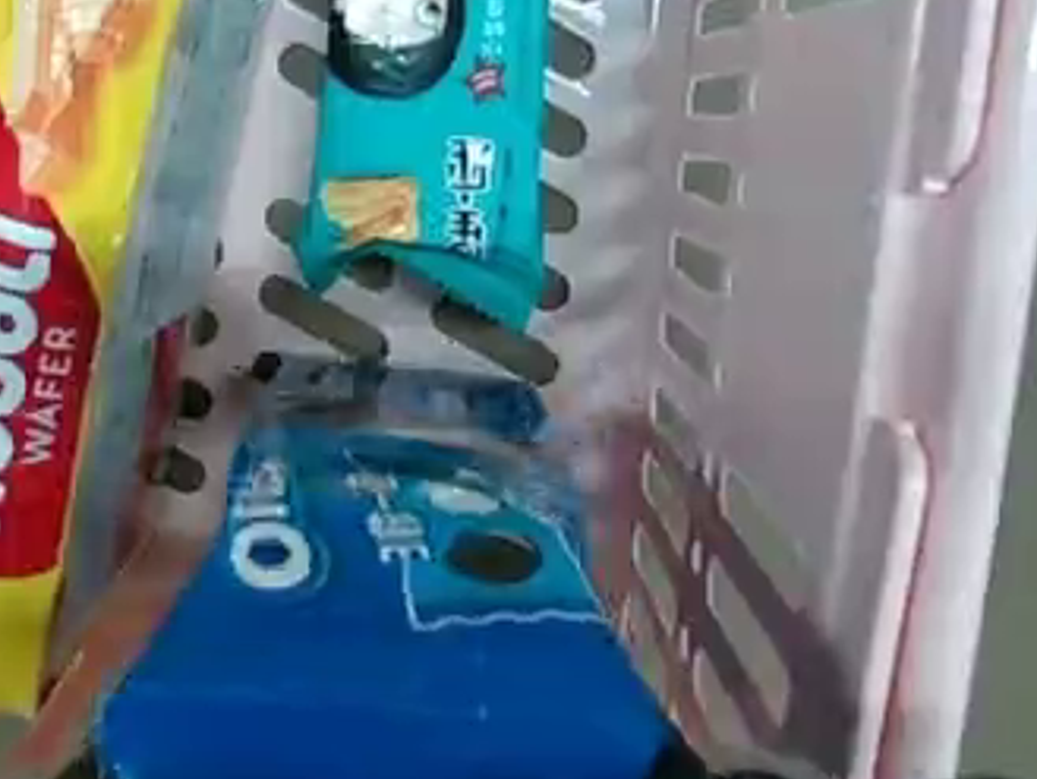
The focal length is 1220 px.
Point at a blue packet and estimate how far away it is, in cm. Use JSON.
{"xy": [392, 720], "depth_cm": 11.5}
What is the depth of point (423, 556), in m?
0.149
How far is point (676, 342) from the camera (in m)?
0.260
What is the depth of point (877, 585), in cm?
14.6
